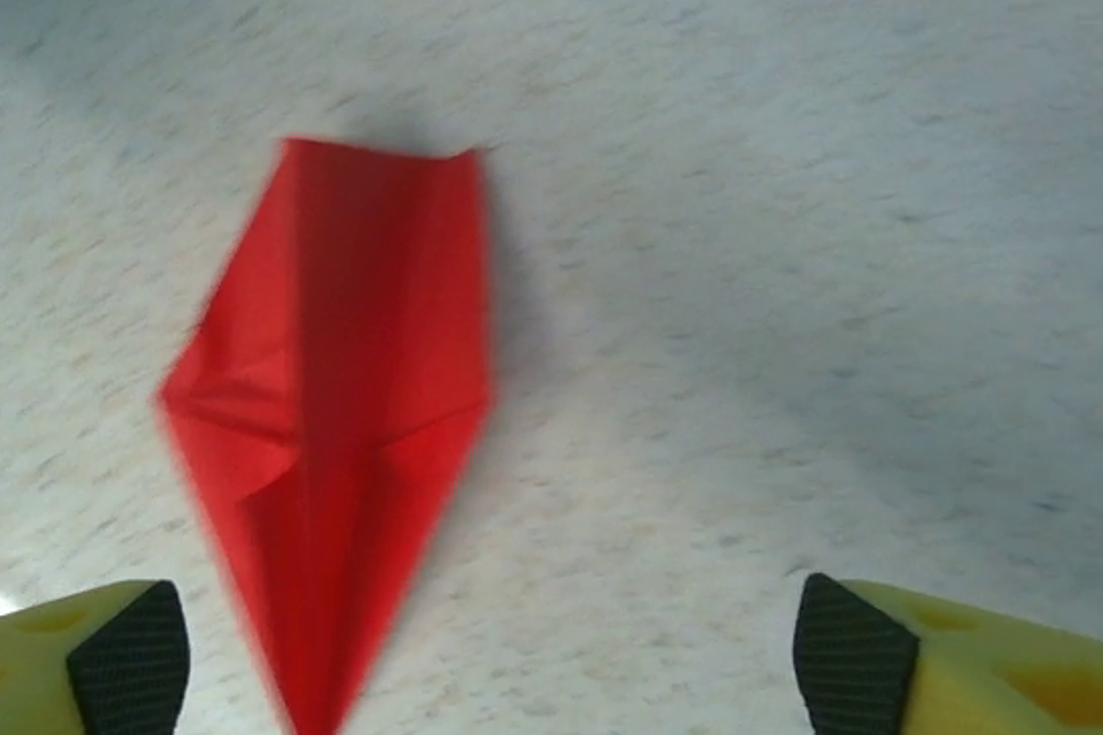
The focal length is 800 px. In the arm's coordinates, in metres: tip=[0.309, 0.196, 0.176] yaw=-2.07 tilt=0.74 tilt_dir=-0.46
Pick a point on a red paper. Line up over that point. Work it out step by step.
Red paper: at (326, 393)
Where the gripper would land: (508, 579)
Gap right in the image ≈ -0.056 m
Gap up in the image ≈ 0.056 m
Image right, in the arm's axes = (cos(yaw), sin(yaw)) = (cos(-2.07), sin(-2.07)) = (-0.479, -0.878)
Image up, in the arm's axes = (-sin(yaw), cos(yaw)) = (0.878, -0.479)
Move = gap right · image right + gap up · image up = -0.056 · (-0.479, -0.878) + 0.056 · (0.878, -0.479) = (0.076, 0.022) m
Target = tip + move = (0.309, 0.196) + (0.076, 0.022) = (0.385, 0.218) m
Length of the move = √(0.076² + 0.022²) = 0.079 m
Lined up already (within 0.02 m)? 0.079 ≥ 0.02, so no
